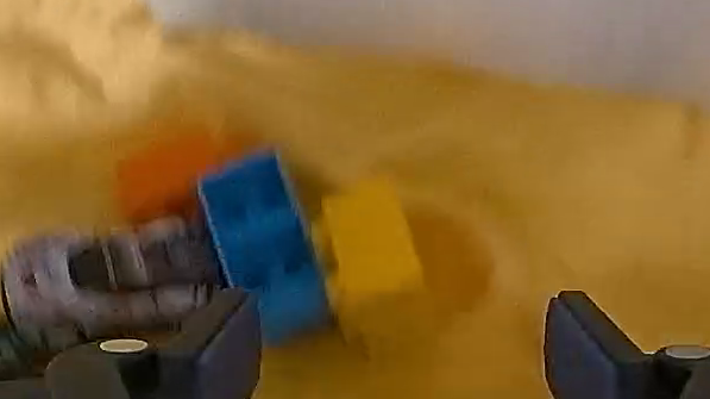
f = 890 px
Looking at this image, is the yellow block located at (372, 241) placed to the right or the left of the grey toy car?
Right
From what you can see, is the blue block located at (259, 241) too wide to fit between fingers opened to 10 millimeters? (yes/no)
Yes
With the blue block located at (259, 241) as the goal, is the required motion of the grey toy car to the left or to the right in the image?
Right
